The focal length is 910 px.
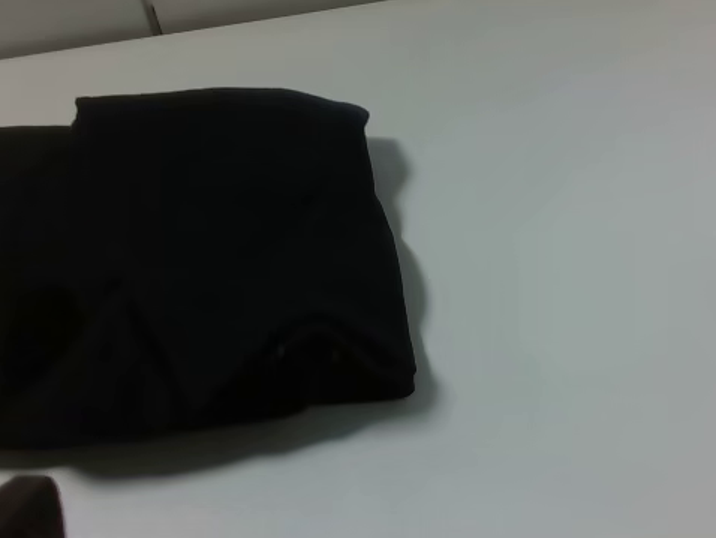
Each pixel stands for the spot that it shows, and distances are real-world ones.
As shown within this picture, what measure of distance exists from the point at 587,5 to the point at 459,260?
26.3 cm

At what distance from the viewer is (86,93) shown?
2.148 ft

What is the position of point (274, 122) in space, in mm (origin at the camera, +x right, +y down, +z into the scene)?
(-45, -80, 504)

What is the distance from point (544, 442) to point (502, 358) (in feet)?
0.172

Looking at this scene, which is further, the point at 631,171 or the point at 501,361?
the point at 631,171

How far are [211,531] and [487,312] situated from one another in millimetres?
179

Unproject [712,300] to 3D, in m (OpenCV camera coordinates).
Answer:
(0.183, 0.016, 0.469)

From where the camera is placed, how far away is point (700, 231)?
50.2 cm

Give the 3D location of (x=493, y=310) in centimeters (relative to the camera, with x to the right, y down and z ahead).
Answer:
(7.2, 2.2, 48.0)

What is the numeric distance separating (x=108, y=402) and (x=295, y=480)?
0.305ft

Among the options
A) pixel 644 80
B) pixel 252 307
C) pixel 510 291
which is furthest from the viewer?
pixel 644 80

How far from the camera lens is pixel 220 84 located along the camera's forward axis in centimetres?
64.4

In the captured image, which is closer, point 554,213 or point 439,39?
point 554,213

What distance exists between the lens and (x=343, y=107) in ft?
1.739

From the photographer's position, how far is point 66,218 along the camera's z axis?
1.571 ft

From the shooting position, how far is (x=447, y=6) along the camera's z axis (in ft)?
2.230

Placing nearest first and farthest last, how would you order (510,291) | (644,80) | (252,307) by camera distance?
(252,307) → (510,291) → (644,80)

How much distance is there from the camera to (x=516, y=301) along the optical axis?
483mm

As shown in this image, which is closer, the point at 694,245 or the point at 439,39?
the point at 694,245

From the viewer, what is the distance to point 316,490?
0.421 metres

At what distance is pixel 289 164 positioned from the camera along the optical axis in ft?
1.598

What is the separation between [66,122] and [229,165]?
0.204 meters

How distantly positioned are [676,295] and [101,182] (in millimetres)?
307
